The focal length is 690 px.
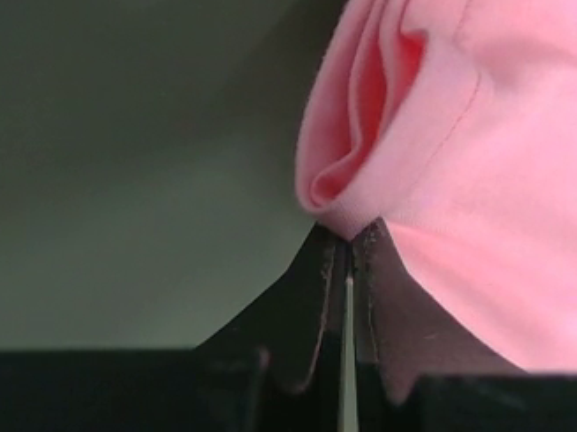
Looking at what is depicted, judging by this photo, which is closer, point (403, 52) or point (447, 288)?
point (403, 52)

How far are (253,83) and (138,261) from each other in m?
0.05

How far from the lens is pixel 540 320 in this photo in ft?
0.75

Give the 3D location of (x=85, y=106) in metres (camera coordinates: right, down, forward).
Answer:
(-0.044, -0.024, 0.153)

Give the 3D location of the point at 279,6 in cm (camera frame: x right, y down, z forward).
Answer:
(-0.2, -5.0, 16.1)

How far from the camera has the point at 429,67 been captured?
0.16 meters

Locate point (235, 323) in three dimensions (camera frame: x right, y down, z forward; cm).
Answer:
(-0.7, 1.4, 9.2)

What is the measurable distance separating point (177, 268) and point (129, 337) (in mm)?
21

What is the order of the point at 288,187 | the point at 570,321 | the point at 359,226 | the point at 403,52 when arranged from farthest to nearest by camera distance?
the point at 570,321
the point at 288,187
the point at 403,52
the point at 359,226

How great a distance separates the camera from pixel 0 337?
167mm

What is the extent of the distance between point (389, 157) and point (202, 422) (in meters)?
0.13

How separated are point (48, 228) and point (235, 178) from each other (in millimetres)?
45

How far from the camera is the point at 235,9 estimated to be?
15.7cm

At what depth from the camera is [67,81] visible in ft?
0.49

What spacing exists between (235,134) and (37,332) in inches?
2.58

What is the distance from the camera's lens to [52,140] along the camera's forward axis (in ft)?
0.50

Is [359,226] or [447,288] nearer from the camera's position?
[359,226]

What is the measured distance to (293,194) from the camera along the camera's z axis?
0.604 feet

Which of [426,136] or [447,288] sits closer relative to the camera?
[426,136]

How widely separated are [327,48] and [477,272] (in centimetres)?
8.4

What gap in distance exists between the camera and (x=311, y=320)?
9.1 centimetres

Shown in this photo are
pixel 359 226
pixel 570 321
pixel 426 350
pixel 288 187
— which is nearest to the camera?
pixel 426 350

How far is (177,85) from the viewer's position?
159mm
